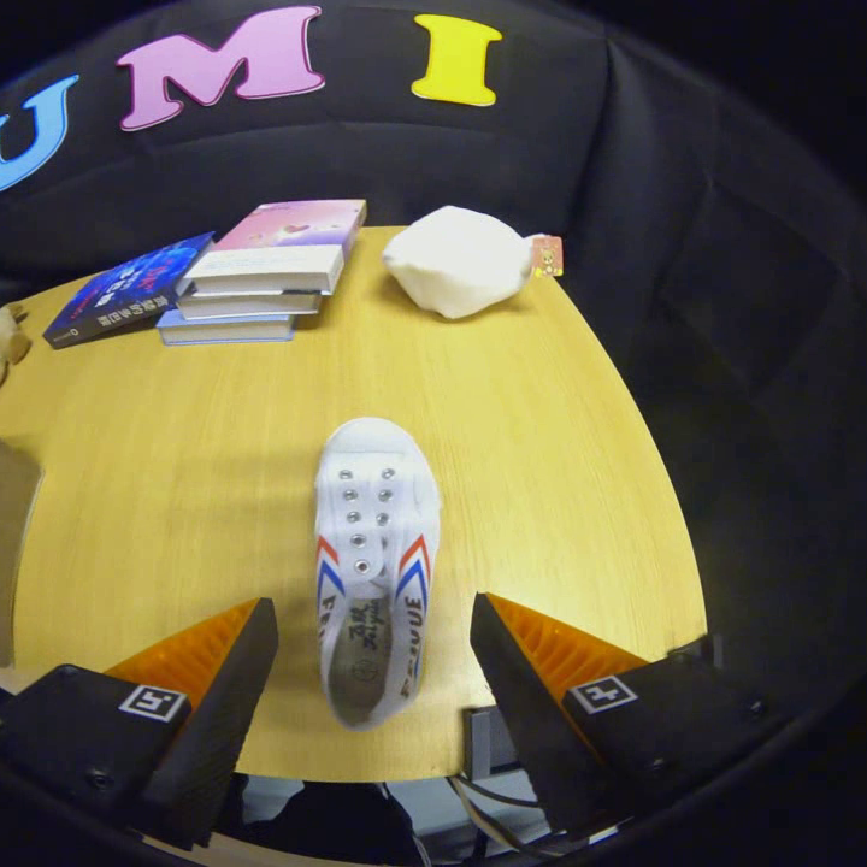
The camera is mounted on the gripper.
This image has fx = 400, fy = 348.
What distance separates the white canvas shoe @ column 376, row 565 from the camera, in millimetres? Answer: 233 millimetres
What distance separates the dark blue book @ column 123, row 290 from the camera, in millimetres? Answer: 412 millimetres
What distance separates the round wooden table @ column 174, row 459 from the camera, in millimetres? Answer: 334 millimetres
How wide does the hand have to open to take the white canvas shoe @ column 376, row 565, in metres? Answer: 0.070 metres
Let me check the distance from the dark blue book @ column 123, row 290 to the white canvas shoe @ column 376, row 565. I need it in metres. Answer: 0.503 metres
